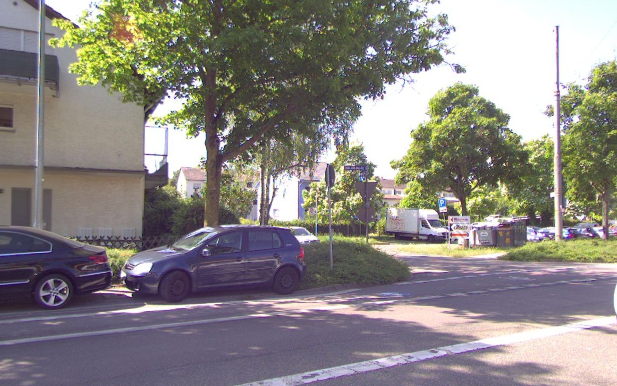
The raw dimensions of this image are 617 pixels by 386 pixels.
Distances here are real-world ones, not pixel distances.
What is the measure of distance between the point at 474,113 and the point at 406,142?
4.93 metres

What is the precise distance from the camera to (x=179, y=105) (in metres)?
15.7

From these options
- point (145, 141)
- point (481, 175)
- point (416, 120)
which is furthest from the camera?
point (481, 175)

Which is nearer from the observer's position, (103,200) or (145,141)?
(103,200)

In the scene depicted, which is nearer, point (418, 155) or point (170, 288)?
point (170, 288)

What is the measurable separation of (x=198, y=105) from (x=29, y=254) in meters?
8.01

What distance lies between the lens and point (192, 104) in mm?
13968

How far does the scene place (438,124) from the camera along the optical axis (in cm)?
2690

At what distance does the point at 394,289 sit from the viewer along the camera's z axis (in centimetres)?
1038

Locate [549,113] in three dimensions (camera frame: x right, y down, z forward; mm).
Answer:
(11646, -3679, 23587)

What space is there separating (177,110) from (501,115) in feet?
74.6

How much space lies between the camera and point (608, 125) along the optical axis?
24659 mm

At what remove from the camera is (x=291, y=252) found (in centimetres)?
1056

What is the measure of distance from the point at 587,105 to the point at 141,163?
852 inches

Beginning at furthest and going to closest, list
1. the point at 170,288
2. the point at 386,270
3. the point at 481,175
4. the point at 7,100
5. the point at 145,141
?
the point at 481,175
the point at 145,141
the point at 7,100
the point at 386,270
the point at 170,288

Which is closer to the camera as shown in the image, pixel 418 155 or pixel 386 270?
pixel 386 270

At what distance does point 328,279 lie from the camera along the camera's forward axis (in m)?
11.6

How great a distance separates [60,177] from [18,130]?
210 centimetres

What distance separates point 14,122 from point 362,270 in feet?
43.9

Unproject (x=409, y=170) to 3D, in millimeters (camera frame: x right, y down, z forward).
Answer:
(5768, -1202, 27429)

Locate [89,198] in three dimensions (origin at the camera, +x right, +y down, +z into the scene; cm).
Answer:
(-832, 20, 1717)

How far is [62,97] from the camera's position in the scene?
16899mm

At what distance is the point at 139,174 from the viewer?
712 inches
